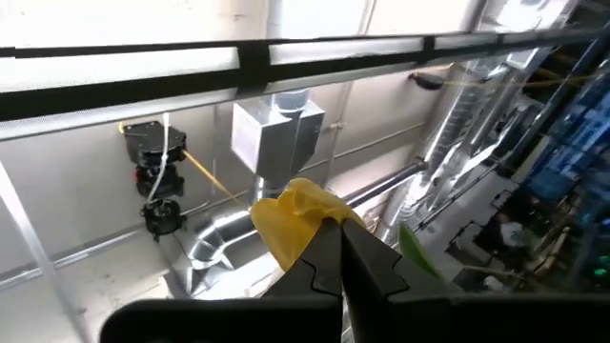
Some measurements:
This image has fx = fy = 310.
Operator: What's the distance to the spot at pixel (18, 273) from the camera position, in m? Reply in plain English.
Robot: The depth is 1.76m.
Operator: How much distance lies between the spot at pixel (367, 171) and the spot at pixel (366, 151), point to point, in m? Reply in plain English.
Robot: It comes to 0.38m.
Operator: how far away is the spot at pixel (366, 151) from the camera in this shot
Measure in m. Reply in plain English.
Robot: Around 3.68m.
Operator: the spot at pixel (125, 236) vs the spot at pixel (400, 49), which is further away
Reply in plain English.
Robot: It's the spot at pixel (125, 236).
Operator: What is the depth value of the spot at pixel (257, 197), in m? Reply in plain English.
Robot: I'd estimate 2.27m.
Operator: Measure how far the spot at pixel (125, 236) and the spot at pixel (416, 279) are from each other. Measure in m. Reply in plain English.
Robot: My estimate is 2.47m.
